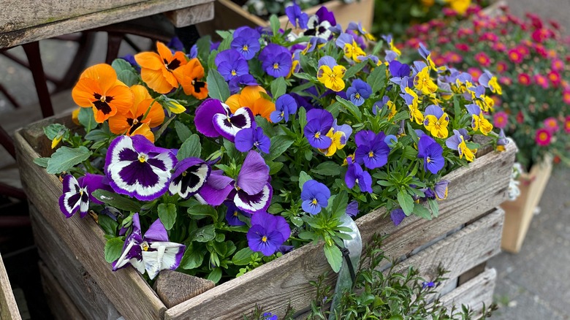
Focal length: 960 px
Does the purple pansy at [150, 250] measure less than 10 cm from side to side? Answer in JSON.
=> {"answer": true}
Any idea how wide the orange pansy at [102, 92] is (centimetres)? Answer in JSON.
=> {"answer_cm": 5.7}
